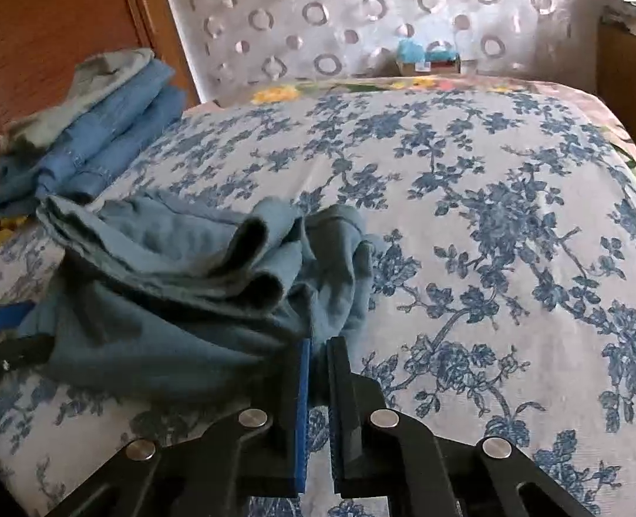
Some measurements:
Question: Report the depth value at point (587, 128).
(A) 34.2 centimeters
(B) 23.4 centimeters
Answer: A

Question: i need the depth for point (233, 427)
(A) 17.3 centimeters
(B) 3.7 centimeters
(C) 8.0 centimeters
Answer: C

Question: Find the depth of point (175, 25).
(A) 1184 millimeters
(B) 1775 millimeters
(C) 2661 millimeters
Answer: B

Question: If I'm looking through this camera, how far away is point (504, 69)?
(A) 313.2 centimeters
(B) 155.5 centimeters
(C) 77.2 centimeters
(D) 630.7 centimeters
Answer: B

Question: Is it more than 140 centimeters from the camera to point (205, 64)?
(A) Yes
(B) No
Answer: A

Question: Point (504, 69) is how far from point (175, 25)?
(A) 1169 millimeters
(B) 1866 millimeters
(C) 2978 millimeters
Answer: B

